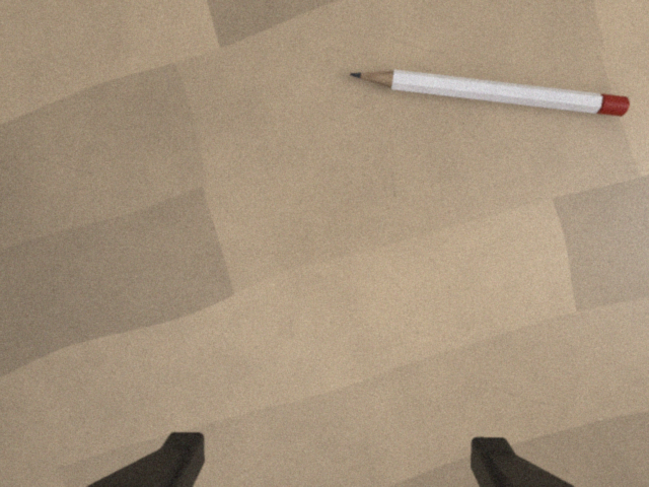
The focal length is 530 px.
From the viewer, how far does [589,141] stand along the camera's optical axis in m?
0.226

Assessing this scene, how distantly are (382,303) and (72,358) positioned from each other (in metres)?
0.146

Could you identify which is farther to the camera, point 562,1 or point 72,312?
point 72,312

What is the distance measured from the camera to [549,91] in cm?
21.7

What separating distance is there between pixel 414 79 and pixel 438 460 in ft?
0.558

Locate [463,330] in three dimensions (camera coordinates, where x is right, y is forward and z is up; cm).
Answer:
(6.2, 23.6, -3.9)

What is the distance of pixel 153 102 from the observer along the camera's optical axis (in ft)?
0.758

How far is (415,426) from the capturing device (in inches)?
9.52

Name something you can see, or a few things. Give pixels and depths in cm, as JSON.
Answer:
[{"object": "pencil", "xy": [499, 91], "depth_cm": 21.7}]

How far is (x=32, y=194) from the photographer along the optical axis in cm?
23.7

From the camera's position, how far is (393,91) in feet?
0.743

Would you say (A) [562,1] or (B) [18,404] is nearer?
(A) [562,1]

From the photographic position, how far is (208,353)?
0.242 metres

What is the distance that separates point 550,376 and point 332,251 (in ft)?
0.371

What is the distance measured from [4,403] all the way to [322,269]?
16.3 centimetres

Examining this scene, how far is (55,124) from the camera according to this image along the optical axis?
0.234 meters

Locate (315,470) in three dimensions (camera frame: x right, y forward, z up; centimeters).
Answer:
(-0.4, 24.6, -10.6)
